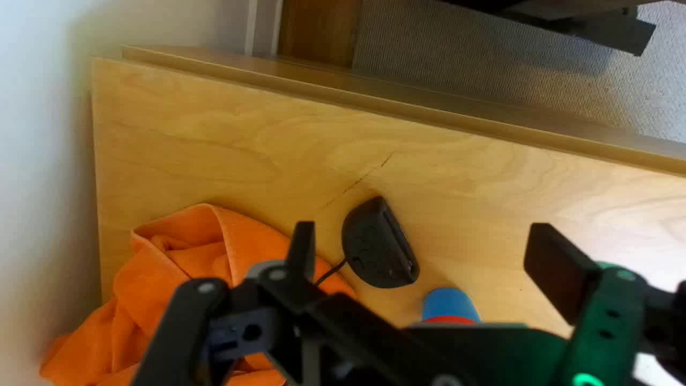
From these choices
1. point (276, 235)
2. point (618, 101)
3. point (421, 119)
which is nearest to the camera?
point (421, 119)

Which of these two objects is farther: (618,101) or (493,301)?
(618,101)

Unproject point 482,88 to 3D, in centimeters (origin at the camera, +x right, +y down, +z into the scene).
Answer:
(33.1, -25.5, 94.9)

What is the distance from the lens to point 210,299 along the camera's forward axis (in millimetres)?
102

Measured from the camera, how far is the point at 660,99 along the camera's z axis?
894 mm

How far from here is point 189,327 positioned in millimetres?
92

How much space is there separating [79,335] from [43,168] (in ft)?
0.684

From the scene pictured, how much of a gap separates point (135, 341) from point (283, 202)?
0.222m

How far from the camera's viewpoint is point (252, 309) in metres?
0.110

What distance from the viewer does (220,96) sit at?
419mm

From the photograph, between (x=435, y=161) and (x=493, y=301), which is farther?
(x=493, y=301)

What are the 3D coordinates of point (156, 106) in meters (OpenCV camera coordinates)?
(-0.209, -0.097, 0.435)

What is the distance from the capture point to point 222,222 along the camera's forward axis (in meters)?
0.435

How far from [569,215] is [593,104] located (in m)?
0.662

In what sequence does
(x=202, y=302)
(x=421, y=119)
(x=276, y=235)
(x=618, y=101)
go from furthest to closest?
1. (x=618, y=101)
2. (x=276, y=235)
3. (x=421, y=119)
4. (x=202, y=302)

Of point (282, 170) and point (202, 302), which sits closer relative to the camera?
point (202, 302)

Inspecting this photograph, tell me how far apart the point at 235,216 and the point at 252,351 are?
1.131 ft

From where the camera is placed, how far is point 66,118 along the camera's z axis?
1.465 ft

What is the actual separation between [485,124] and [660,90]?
767 millimetres

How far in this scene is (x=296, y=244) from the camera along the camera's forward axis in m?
0.136

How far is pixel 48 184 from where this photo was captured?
45.1 cm

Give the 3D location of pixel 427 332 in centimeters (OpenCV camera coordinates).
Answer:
(2.0, 3.3, 9.5)

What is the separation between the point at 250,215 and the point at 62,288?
0.273 metres
